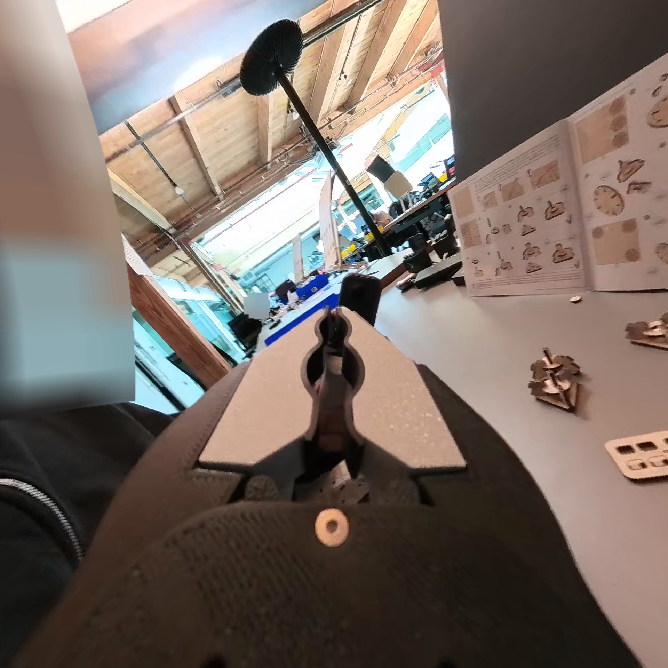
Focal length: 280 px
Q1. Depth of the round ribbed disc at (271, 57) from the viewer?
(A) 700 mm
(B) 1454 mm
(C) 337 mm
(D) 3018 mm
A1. B

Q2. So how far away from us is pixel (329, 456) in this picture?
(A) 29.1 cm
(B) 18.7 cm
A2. A

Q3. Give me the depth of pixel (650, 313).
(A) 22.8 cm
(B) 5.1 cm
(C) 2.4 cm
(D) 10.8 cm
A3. A

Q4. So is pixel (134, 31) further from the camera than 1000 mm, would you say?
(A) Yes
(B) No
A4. A

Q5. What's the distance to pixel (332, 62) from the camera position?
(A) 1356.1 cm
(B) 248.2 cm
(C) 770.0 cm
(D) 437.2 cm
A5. D

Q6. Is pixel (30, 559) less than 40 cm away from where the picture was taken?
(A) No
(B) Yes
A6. B

